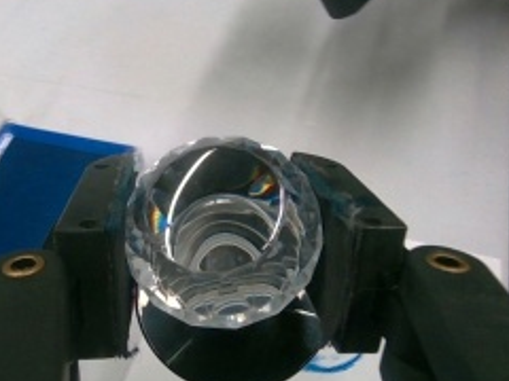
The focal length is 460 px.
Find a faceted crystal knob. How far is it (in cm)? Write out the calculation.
Pixel: (223, 233)
Edges: (128, 232), (321, 232)
Apparent size = 321 - 128 = 193 px
True size ≈ 3.8 cm
Depth = focal length × true size / apparent size = 460 × 3.8 / 193 = 9.1 cm
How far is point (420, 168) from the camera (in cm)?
24.2
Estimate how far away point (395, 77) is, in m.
0.277
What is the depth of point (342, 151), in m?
0.253
